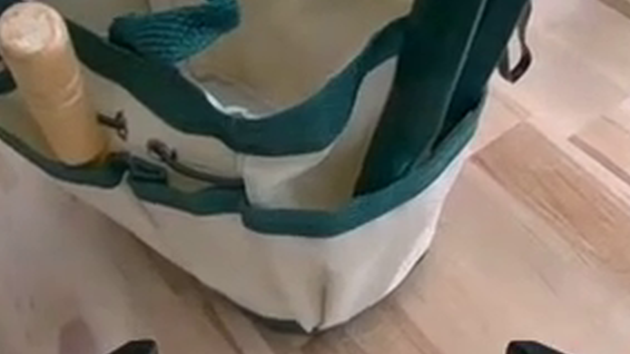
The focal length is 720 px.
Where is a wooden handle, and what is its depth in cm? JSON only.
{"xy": [52, 76], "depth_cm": 19.0}
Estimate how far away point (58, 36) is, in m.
0.185
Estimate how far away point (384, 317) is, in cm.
30.8
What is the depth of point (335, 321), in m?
0.280
